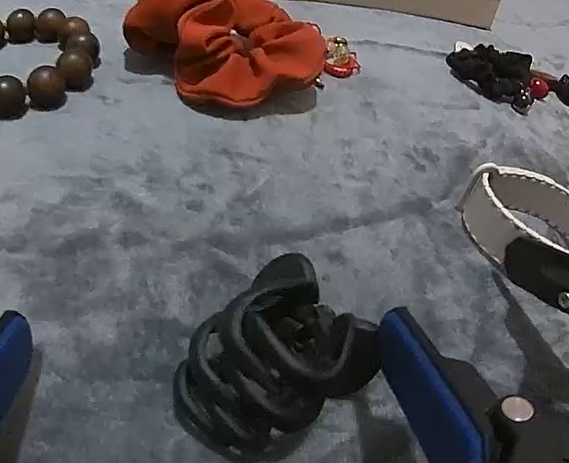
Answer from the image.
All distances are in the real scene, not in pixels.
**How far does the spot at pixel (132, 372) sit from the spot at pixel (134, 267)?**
about 38 mm

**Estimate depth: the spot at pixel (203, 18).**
about 199 mm

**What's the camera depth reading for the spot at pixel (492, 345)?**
about 156 mm

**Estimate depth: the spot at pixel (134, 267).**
about 148 mm

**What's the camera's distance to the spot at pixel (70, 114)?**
about 192 mm

